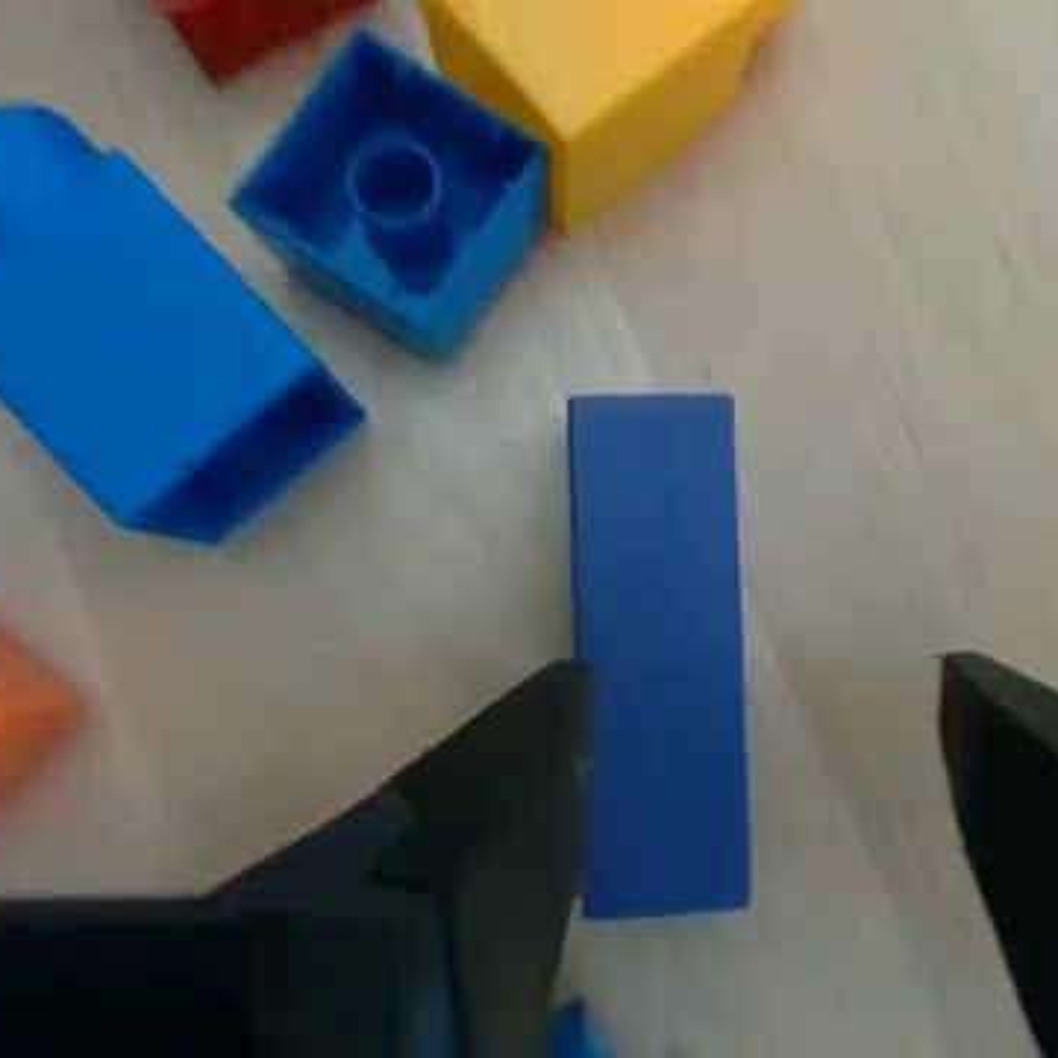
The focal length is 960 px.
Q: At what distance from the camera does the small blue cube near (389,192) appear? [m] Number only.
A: 0.135
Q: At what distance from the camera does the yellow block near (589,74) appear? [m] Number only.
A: 0.125
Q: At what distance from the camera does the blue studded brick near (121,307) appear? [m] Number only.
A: 0.116
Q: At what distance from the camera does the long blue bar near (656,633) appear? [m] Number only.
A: 0.134
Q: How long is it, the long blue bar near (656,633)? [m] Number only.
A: 0.073
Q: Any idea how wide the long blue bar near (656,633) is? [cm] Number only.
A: 2.3
